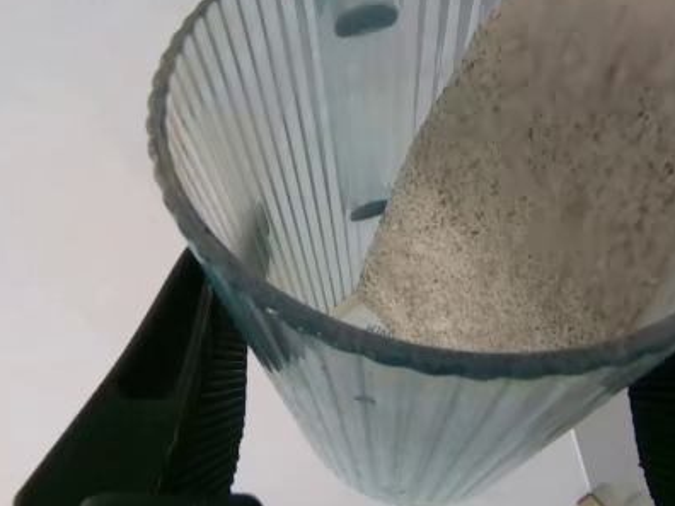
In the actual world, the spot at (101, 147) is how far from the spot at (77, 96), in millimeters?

38 mm

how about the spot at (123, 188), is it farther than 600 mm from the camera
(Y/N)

N

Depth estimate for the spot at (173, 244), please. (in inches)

18.1 in

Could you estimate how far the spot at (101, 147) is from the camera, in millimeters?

404 mm

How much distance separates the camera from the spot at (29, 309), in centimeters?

46.9 cm

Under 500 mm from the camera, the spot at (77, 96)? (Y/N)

Y

